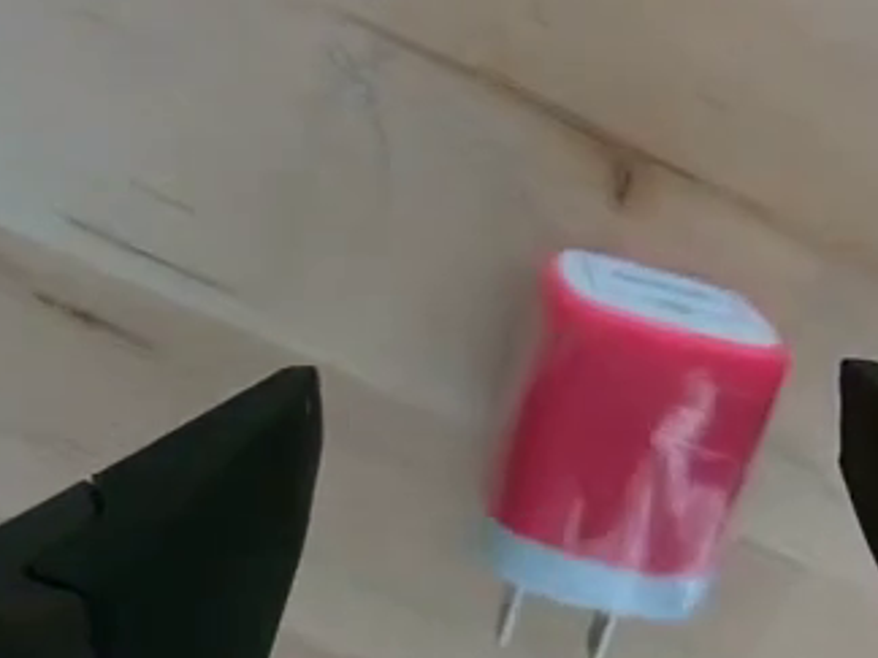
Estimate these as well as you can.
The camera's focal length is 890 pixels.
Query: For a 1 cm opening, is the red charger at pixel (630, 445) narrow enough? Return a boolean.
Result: False
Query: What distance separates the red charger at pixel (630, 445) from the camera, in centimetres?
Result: 10.3 cm
